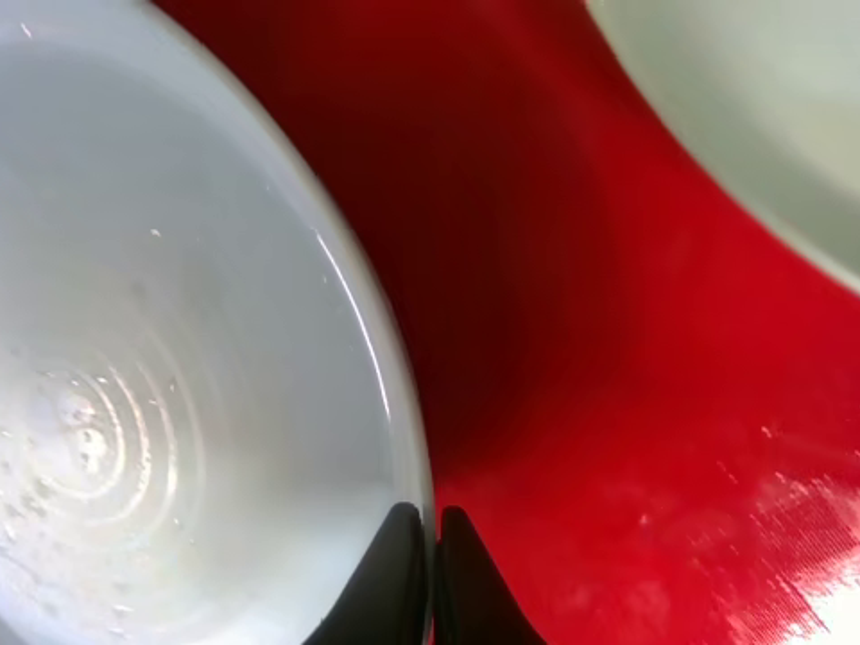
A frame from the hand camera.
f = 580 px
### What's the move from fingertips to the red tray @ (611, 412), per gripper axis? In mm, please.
right by 32 millimetres, up by 15 millimetres, forward by 12 millimetres

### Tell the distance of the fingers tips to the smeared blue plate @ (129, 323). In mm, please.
about 78 millimetres

